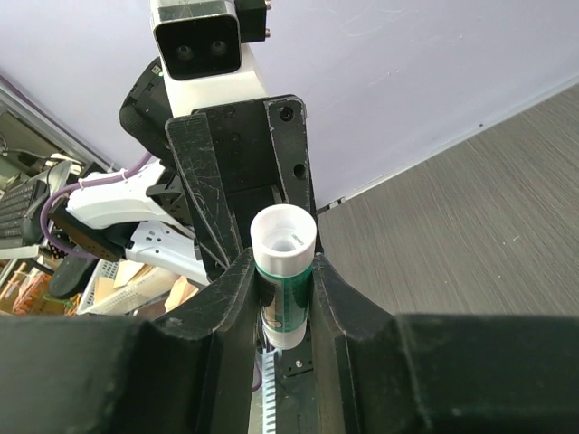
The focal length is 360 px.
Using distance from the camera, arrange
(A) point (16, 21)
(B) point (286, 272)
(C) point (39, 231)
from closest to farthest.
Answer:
1. (B) point (286, 272)
2. (A) point (16, 21)
3. (C) point (39, 231)

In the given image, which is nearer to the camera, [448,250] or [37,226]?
[448,250]

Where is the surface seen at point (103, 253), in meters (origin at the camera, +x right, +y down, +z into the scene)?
(-0.273, 0.054, 0.513)

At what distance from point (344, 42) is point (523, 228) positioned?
0.42 m

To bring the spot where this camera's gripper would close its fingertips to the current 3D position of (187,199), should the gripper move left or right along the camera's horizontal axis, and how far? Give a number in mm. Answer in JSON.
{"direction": "left", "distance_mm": 54}

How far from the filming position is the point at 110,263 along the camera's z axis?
1.06 m

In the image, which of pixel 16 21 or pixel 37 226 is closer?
pixel 16 21

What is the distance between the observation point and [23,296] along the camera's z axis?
2373 mm

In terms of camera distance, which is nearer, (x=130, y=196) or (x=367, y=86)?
(x=130, y=196)

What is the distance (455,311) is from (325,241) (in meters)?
0.30

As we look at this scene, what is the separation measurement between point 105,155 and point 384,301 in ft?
2.01

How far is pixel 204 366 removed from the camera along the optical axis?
0.176 ft

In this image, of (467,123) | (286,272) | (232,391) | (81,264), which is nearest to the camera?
(232,391)

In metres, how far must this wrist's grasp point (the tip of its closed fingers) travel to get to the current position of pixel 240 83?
0.12

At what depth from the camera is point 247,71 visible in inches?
8.19

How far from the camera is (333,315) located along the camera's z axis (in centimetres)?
8.2

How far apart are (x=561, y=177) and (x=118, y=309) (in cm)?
103.5

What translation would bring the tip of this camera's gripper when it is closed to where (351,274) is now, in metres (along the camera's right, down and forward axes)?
(0.113, 0.087, 0.496)

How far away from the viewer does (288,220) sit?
113mm

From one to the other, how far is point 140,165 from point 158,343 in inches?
15.07

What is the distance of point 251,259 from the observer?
12.9 centimetres

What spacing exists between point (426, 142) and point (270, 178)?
63.3 centimetres

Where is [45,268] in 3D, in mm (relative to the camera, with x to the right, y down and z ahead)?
(-1463, 312, 2091)

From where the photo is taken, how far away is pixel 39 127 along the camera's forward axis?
661 mm

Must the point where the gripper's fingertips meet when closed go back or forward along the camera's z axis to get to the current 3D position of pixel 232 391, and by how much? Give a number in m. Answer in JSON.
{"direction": "back", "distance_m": 0.072}

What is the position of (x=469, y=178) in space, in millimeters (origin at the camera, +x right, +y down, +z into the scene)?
(317, -68, 626)

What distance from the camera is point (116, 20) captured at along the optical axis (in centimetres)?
55.7
